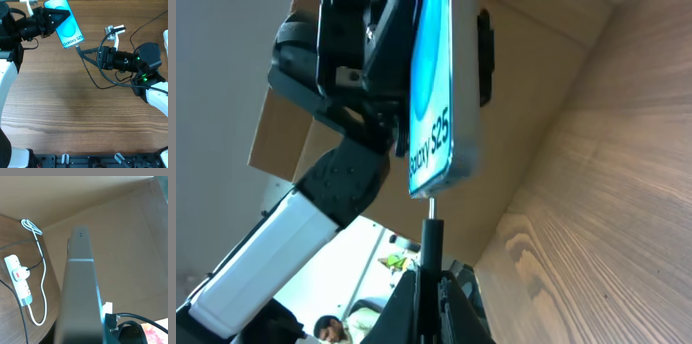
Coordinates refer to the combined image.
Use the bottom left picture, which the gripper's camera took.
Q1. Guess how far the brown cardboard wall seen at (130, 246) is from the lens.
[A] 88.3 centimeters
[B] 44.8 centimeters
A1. A

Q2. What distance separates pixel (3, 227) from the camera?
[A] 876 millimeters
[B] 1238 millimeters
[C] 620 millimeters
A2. C

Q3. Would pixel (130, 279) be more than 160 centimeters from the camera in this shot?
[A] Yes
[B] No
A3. B

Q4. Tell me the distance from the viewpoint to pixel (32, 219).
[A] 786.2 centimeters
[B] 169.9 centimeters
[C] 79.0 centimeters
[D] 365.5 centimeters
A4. C

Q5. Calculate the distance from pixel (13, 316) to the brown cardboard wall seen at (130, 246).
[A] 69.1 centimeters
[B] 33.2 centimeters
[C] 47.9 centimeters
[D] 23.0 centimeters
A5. A

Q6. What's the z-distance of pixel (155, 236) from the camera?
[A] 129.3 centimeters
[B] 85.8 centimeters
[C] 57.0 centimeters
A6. B

